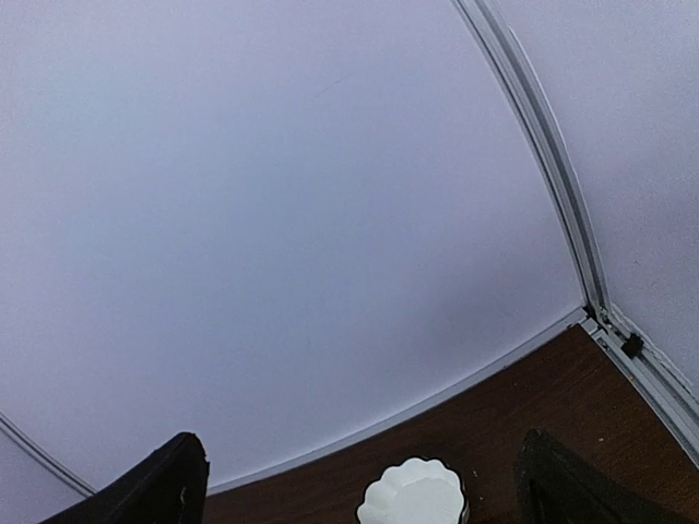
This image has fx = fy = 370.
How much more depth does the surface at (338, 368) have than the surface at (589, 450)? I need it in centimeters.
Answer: About 18.6 cm further away.
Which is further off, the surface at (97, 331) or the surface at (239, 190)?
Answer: That would be the surface at (97, 331).
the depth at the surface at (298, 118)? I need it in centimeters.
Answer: Somewhere near 37.2 cm.
